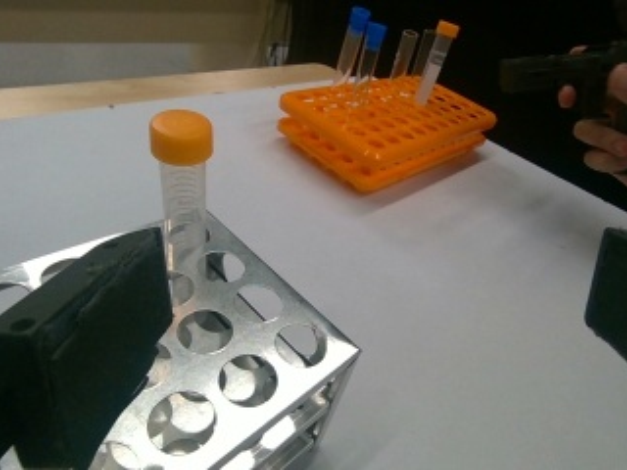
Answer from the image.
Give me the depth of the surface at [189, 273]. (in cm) The depth is 16.8 centimetres.
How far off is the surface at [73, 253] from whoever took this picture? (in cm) It's 16.3 centimetres away.
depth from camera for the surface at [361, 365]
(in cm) It's roughly 24.1 centimetres from the lens.
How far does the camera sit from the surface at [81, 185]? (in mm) Approximately 311 millimetres.
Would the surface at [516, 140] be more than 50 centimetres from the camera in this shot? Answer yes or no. yes
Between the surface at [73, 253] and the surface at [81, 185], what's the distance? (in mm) Looks like 172 millimetres.
